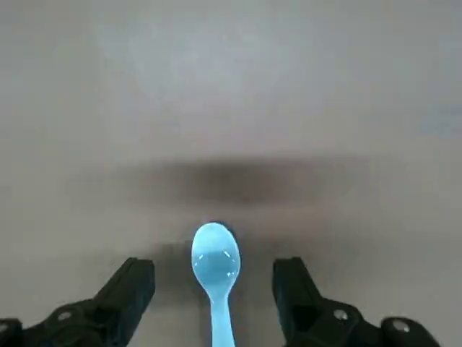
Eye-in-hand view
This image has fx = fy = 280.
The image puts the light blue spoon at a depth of 18.7 centimeters.
